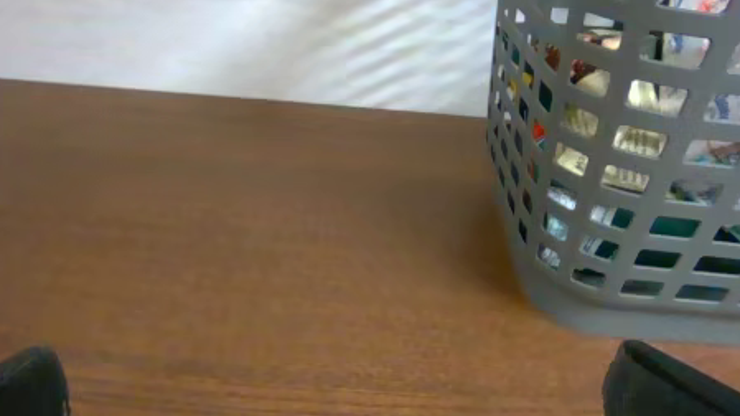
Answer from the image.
the basket near column 681, row 132 side relative to gripper (left/right) = right
the basket near column 681, row 132 observed depth = 23.7 cm
